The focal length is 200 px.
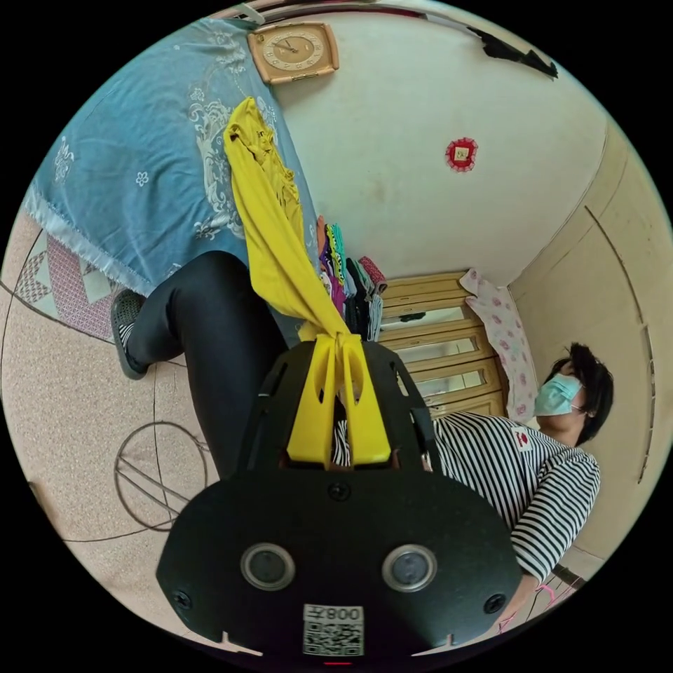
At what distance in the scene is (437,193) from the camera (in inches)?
56.55

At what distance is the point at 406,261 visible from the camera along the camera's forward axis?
246.9 cm

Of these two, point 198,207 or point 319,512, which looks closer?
point 319,512

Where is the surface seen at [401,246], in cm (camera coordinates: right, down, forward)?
(78.3, -117.7, 219.3)

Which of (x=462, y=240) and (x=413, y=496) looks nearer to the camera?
(x=413, y=496)

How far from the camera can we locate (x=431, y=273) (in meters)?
2.759

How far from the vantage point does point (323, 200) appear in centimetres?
152.8

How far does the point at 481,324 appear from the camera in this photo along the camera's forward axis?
2.369m

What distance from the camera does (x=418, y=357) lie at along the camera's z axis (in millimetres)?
2505

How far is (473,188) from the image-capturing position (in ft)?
4.272

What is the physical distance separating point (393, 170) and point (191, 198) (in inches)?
67.23

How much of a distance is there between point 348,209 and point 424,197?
2.537 feet

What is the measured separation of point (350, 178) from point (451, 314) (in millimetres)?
2191

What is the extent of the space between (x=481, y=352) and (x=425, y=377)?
90.2cm

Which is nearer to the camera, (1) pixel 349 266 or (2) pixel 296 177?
(2) pixel 296 177

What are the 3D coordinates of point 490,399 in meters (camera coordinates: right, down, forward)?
(2.047, 0.770, 2.107)

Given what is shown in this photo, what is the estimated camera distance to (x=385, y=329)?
103.97 inches

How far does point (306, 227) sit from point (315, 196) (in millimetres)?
539

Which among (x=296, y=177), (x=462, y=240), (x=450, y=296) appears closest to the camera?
(x=296, y=177)

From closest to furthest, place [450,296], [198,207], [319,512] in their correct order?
[319,512] < [198,207] < [450,296]

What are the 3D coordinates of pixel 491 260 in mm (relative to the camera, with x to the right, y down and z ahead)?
(2446, -1292, 2400)

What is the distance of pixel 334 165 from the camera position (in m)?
1.199

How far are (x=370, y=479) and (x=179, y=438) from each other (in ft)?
3.922
